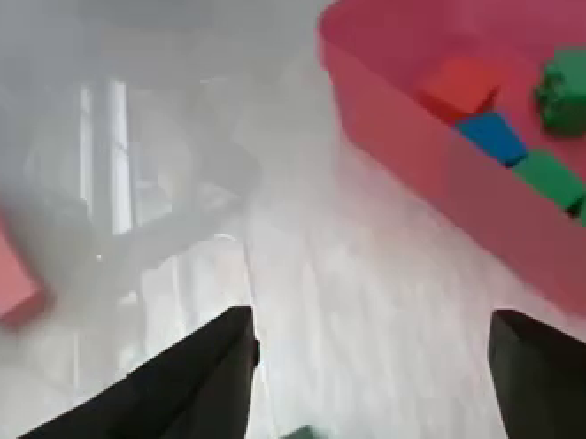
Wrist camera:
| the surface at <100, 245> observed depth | 28.8 cm |
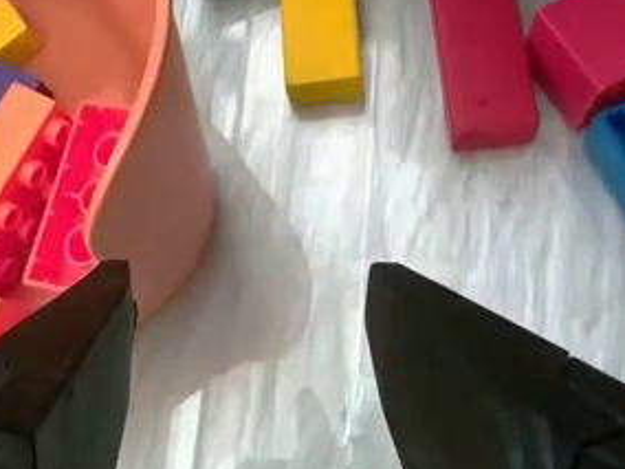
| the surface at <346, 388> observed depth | 22.1 cm |
